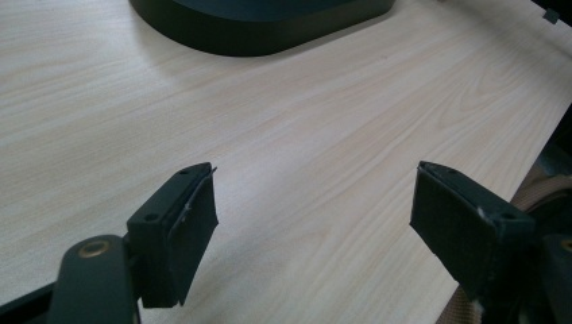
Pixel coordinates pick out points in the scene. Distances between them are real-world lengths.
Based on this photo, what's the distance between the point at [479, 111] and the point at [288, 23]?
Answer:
About 18.5 cm.
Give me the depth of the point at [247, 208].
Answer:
That's 15.5 cm.
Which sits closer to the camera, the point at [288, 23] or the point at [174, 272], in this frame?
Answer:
That would be the point at [174, 272].
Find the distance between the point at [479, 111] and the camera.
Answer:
Its depth is about 25.8 cm.
